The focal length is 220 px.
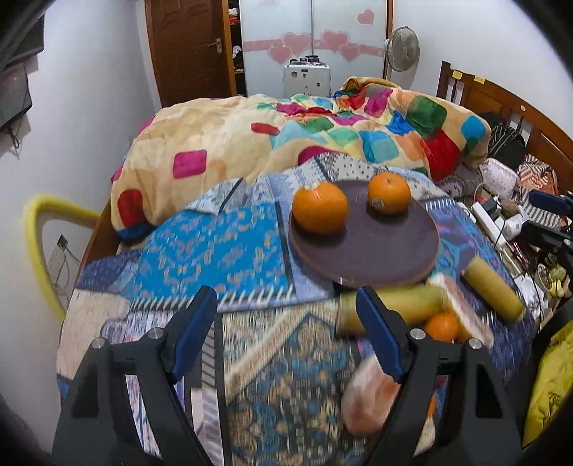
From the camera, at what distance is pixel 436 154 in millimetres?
525

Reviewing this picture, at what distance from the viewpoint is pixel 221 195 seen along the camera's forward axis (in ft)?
1.366

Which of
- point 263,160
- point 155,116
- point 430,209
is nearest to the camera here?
point 430,209

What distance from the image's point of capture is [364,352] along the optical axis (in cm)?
16.9

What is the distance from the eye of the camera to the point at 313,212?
0.775ft

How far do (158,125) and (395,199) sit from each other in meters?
0.678

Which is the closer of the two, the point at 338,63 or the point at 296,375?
the point at 296,375

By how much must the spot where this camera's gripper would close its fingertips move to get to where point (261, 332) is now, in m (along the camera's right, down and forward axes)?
(-0.024, 0.061, 0.062)

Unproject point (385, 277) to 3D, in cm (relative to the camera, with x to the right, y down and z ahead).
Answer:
(10.3, 4.9, 21.1)

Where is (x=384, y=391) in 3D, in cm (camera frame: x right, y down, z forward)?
(7.8, 12.8, 12.8)

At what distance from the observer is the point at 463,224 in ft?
0.884

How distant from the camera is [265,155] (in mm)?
501

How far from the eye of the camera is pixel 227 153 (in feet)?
1.611

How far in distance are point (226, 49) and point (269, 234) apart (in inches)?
74.46

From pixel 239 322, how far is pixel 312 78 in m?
1.705

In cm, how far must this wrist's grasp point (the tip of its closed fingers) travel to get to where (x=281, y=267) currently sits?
11.4

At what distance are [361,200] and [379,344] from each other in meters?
0.262

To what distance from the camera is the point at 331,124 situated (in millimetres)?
617

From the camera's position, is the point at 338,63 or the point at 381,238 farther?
the point at 338,63

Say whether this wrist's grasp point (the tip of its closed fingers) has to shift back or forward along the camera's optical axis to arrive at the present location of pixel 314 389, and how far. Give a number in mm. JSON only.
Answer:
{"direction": "forward", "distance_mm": 20}

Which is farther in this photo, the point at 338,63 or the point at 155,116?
the point at 338,63

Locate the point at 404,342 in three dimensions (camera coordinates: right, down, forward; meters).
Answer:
(0.044, 0.042, 0.067)

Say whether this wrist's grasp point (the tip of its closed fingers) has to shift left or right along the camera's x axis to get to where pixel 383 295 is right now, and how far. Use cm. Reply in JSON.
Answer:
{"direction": "right", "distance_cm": 8.5}

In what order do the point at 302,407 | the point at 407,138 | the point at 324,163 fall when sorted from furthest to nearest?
1. the point at 407,138
2. the point at 324,163
3. the point at 302,407

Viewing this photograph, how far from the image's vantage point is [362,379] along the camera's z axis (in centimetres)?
13.7

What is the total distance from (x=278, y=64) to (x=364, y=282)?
1995 millimetres

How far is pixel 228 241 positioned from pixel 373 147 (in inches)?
18.90
